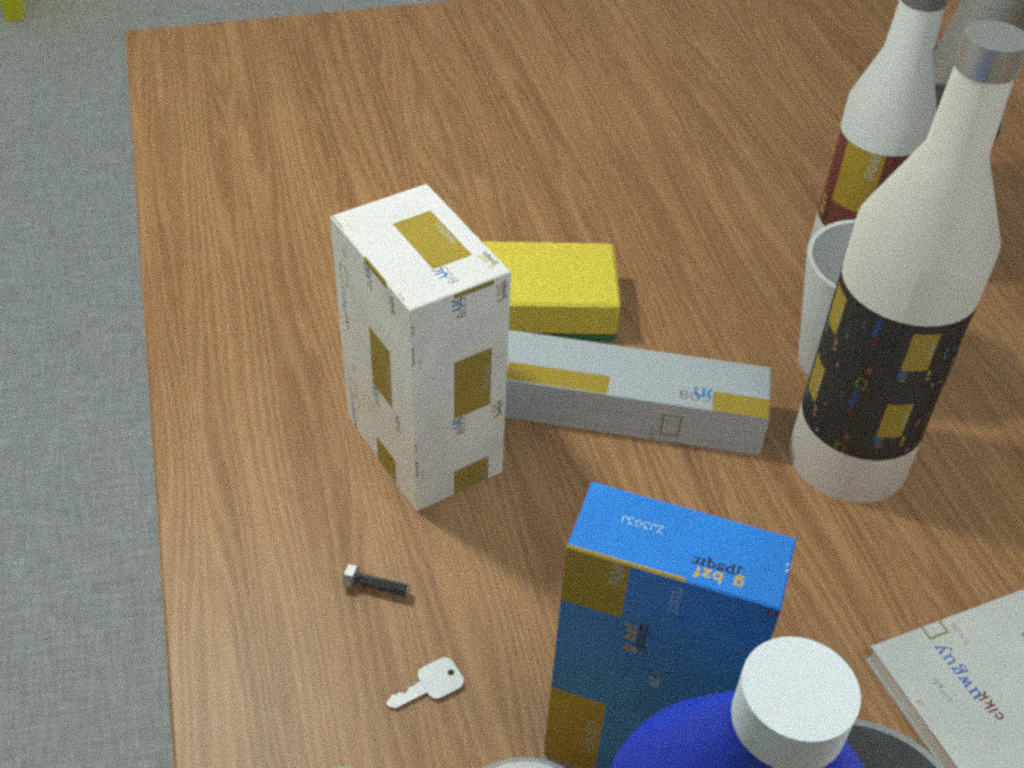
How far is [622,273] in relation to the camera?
2.962 feet

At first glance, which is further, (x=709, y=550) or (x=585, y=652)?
(x=585, y=652)

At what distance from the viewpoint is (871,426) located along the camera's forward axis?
705 millimetres

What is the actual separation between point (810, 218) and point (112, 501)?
1.226 m

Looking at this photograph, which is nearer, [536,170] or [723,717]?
[723,717]

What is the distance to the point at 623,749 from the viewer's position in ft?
1.223

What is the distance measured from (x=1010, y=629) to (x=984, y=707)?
57 millimetres

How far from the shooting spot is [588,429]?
2.583 ft

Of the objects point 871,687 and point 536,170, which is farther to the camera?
point 536,170

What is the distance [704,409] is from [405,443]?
192 mm

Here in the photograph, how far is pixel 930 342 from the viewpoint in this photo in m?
0.655

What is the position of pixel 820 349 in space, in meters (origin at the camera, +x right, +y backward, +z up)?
(0.184, -0.715, 0.021)

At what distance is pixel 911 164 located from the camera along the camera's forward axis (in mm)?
619

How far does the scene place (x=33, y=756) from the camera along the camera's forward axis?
150.9cm

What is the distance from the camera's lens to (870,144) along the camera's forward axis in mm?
821

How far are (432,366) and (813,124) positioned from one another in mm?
551

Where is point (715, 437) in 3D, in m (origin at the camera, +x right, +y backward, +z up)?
(0.131, -0.772, -0.034)
